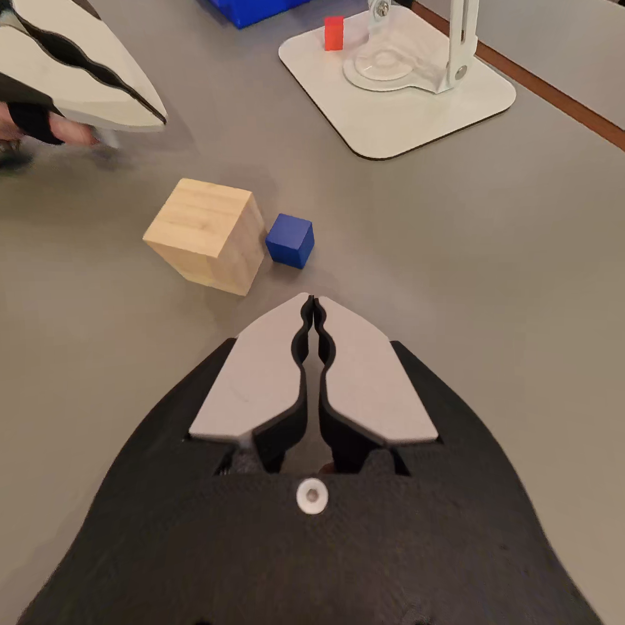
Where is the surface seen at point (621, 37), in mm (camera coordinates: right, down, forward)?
(314, -279, 266)

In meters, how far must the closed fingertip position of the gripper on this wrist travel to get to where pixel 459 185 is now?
0.168

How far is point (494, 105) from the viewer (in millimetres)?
240

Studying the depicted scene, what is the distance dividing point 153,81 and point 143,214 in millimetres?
203

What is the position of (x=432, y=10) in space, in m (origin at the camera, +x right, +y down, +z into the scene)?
(0.144, -0.364, 0.316)

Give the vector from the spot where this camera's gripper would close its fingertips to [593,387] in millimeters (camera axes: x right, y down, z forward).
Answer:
(161, 51, 5)

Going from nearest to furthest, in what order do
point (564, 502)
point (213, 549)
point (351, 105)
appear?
1. point (213, 549)
2. point (564, 502)
3. point (351, 105)

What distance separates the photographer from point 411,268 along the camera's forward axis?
0.622 ft

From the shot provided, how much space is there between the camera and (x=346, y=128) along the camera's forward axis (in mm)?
245

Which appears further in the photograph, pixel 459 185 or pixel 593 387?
pixel 459 185

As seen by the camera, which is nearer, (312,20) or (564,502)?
(564,502)

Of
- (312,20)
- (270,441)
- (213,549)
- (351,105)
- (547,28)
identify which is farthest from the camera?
(312,20)

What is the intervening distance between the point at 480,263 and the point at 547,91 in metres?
0.209

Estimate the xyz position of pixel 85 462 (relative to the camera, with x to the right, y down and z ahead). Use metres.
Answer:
(-0.137, 0.091, 0.158)

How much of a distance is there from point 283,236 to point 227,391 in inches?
4.99

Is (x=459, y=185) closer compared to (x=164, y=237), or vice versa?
(x=164, y=237)

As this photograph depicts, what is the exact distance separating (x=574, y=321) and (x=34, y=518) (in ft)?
1.124

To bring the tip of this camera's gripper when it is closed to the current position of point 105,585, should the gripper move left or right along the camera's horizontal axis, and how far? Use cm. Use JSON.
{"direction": "left", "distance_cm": 3.2}

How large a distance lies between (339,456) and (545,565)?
0.112 metres

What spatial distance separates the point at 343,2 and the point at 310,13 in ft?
0.154

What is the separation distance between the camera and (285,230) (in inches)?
7.11

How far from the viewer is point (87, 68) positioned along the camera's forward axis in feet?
0.542

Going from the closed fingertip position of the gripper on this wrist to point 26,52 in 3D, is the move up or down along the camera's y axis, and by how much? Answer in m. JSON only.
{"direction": "up", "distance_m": 0.140}

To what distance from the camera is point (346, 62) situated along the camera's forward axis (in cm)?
27.6

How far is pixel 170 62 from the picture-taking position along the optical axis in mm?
321

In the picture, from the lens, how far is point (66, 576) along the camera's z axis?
0.043m

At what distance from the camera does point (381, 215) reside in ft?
0.688
